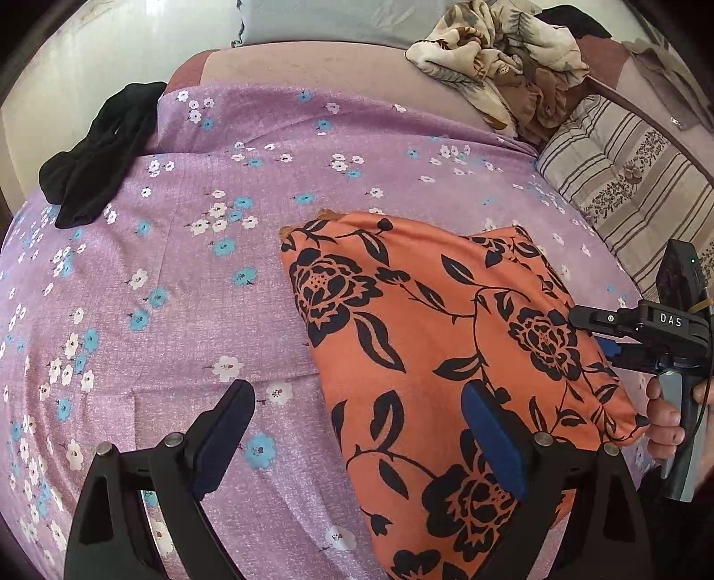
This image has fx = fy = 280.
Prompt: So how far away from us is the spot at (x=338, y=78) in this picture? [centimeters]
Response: 35.3 centimeters

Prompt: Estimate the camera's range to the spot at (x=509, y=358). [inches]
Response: 5.8 inches

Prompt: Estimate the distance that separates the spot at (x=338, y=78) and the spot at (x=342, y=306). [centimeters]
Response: 44.5 centimeters

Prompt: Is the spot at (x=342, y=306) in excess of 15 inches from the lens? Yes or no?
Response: no

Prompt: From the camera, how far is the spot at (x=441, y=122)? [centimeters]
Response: 40.9 centimeters

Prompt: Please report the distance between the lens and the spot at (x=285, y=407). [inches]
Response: 6.5 inches

